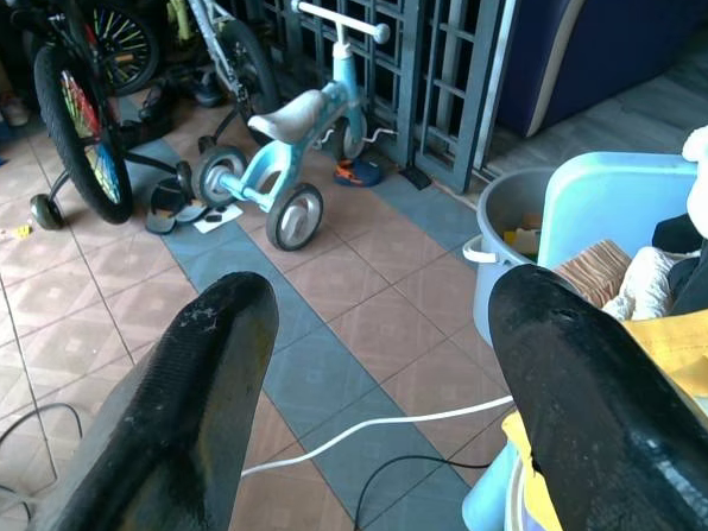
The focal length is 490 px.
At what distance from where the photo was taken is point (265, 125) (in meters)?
1.002

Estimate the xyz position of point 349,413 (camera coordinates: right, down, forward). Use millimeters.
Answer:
(-6, 257, 827)

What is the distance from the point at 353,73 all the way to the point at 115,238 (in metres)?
0.674

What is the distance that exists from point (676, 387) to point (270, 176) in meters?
1.109

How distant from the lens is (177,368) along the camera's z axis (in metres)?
0.064

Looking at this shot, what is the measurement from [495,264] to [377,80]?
0.705 metres

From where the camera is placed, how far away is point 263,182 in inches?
43.66

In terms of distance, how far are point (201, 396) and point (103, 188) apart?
1.181 meters

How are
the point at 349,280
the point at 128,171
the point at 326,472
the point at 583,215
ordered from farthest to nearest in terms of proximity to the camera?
the point at 128,171
the point at 349,280
the point at 326,472
the point at 583,215

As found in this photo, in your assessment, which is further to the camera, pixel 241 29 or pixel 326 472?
pixel 241 29

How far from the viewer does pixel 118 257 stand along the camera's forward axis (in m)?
1.071

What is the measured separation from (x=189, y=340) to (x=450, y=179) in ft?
3.728

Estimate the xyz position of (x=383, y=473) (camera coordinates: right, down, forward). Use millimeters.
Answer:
(47, 333, 761)

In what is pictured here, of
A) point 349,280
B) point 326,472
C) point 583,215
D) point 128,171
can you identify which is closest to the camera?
point 583,215

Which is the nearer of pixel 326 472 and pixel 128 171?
pixel 326 472

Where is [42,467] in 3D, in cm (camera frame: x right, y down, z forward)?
(-50.7, 32.8, 77.0)

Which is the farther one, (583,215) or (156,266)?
(156,266)

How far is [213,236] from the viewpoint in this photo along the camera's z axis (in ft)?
3.625

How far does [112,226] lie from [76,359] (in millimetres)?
359

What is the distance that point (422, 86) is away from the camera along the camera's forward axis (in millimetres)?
1125

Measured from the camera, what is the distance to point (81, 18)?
1.120m

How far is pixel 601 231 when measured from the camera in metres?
0.325

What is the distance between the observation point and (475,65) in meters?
0.983
